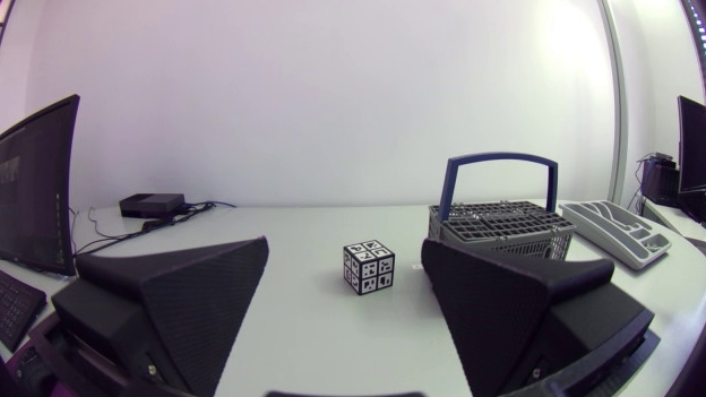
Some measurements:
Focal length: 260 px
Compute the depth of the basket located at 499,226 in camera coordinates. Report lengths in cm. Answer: about 31.9 centimetres
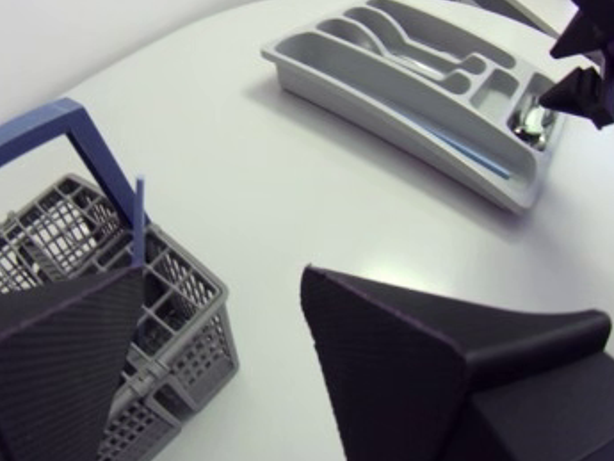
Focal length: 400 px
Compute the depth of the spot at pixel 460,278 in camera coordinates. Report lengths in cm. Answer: about 33.5 centimetres
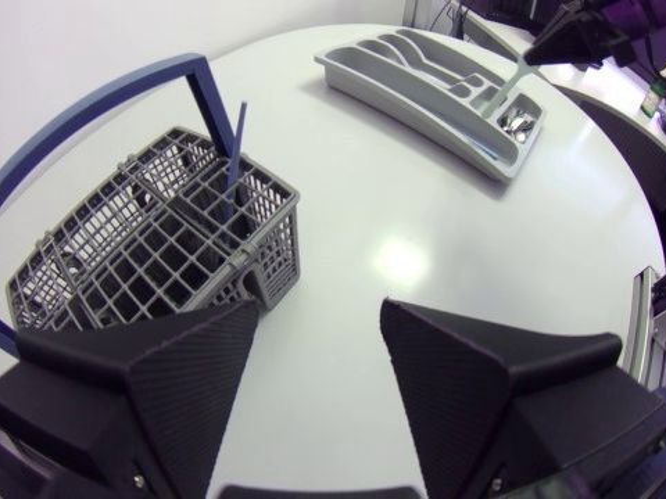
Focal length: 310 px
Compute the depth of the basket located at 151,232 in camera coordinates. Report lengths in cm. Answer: about 18.0 centimetres
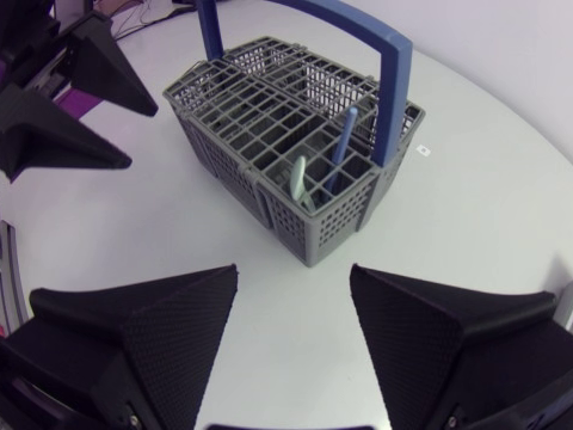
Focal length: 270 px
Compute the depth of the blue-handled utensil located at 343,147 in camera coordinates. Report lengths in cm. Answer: about 16.1 centimetres
